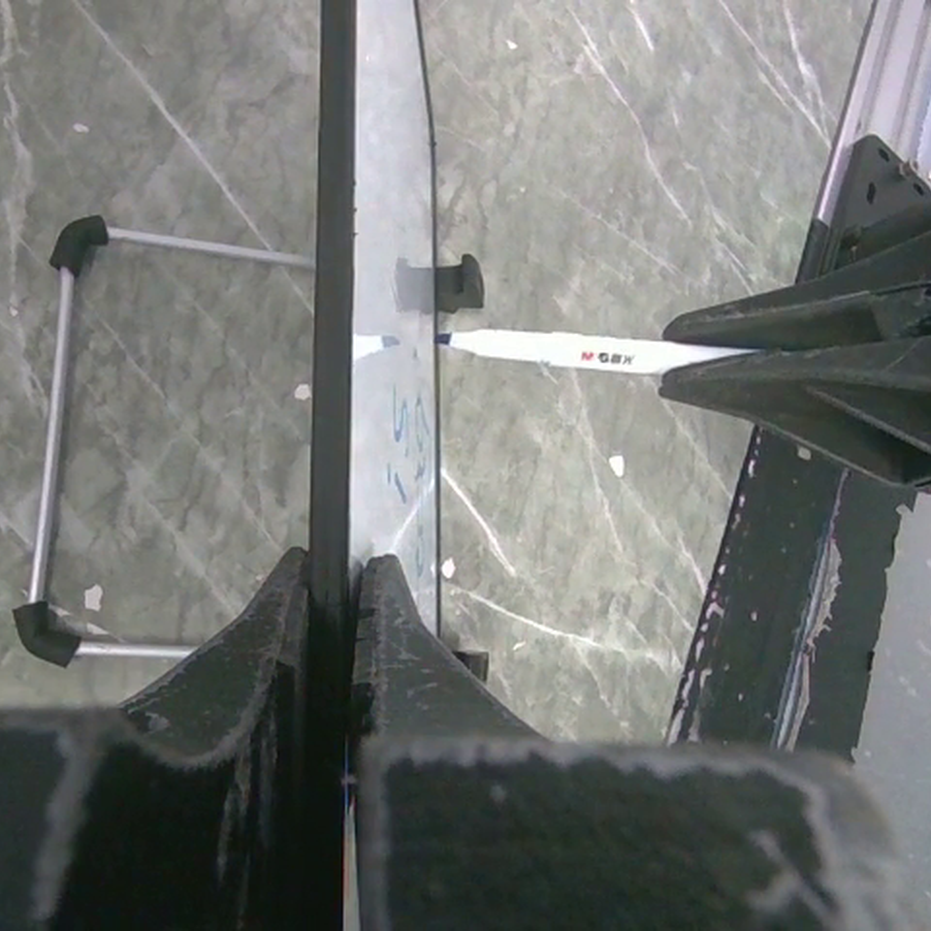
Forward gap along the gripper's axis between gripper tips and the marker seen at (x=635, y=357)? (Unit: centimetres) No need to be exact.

10

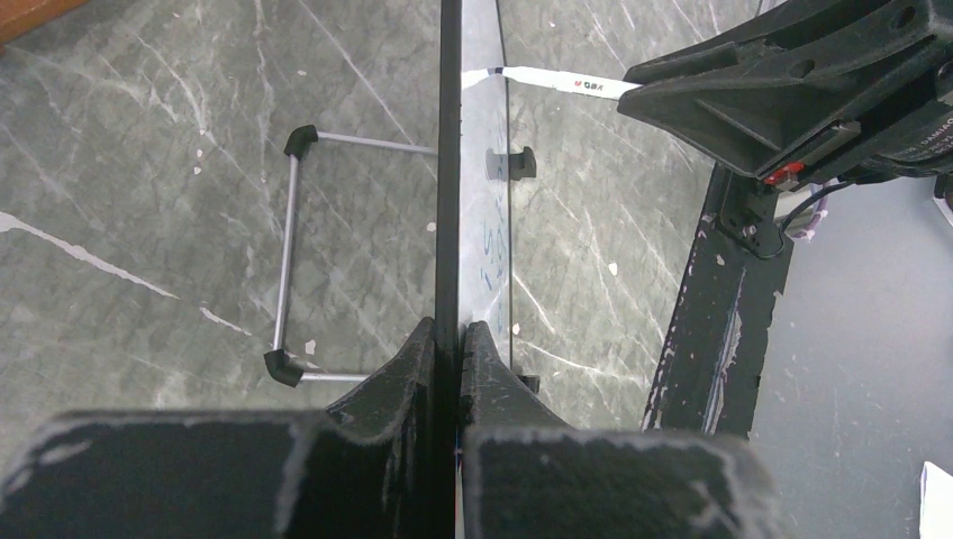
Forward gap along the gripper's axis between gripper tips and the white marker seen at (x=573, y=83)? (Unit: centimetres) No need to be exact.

15

